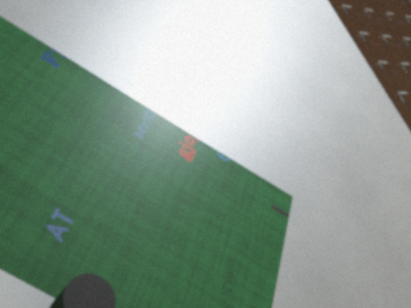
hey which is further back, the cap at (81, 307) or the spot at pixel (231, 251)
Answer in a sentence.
Of the cap at (81, 307) and the spot at pixel (231, 251), the more distant from the viewpoint is the spot at pixel (231, 251).
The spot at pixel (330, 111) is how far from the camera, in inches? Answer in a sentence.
Measured from the camera, the spot at pixel (330, 111) is 13.9 inches away.
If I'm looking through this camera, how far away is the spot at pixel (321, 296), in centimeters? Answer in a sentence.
The z-distance from the camera to the spot at pixel (321, 296) is 25.0 centimeters.
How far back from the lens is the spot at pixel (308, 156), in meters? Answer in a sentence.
The camera sees the spot at pixel (308, 156) at a depth of 0.310 meters.
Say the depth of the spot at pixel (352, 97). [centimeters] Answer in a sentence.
In camera coordinates, the spot at pixel (352, 97) has a depth of 37.8 centimeters.
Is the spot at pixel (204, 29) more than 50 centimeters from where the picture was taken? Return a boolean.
false
